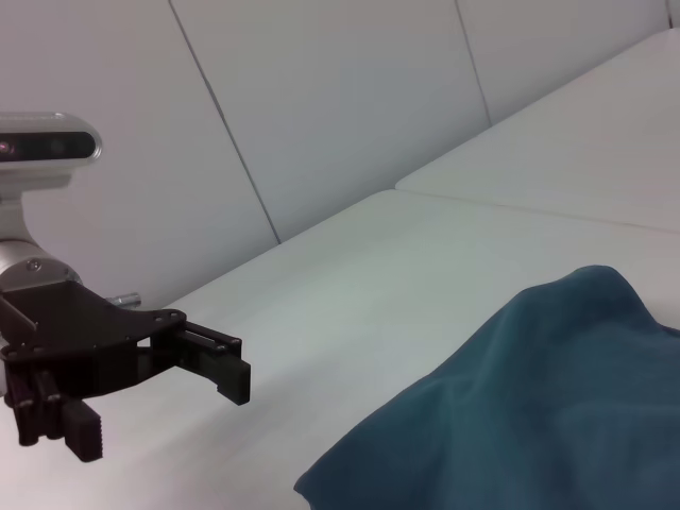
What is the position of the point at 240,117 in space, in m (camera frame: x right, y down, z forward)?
(-0.141, -0.188, 0.864)

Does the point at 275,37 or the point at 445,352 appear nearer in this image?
the point at 445,352

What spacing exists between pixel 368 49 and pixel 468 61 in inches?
6.71

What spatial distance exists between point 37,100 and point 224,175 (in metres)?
0.237

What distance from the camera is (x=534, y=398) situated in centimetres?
39.3

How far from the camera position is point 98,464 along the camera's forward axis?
0.537 m

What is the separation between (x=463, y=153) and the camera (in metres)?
0.933

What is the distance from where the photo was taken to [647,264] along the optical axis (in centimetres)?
49.2

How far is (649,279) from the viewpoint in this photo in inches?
18.57

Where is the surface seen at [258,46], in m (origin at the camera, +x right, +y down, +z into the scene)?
(-0.115, -0.279, 0.852)

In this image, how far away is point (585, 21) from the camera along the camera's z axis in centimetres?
106.1

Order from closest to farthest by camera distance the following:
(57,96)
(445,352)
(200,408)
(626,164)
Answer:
(445,352)
(200,408)
(626,164)
(57,96)

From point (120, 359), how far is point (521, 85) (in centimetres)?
86.1

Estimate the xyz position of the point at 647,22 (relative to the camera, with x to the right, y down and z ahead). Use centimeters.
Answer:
(51.4, -40.1, 110.9)

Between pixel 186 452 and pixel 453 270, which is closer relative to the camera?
pixel 186 452

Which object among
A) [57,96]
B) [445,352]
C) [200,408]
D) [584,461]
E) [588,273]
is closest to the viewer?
[584,461]

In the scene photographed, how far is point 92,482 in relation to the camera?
1.690 feet

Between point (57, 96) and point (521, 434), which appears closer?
point (521, 434)

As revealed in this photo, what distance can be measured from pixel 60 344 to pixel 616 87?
84.1 cm

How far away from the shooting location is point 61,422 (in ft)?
1.021

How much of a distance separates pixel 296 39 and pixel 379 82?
13.7 centimetres

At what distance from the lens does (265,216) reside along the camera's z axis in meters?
0.909

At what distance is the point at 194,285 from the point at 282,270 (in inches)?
6.30
